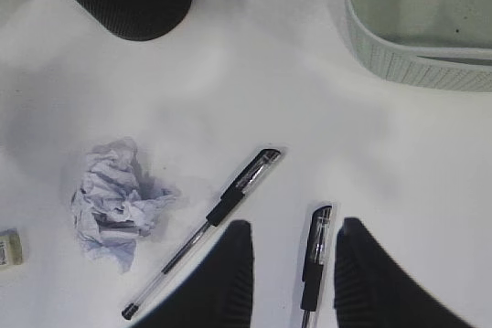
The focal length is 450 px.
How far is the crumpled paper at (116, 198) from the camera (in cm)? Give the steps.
Physical size ≈ 6.9 cm
Edges: (84, 247), (140, 163)
Size in the image = sqrt((140 - 84)^2 + (247 - 163)^2) = 101 px
Depth = focal length * physical size / size in the image = 450 * 6.9 / 101 = 30.7 cm
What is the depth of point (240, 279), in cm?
9.4
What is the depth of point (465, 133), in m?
0.312
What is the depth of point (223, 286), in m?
0.083
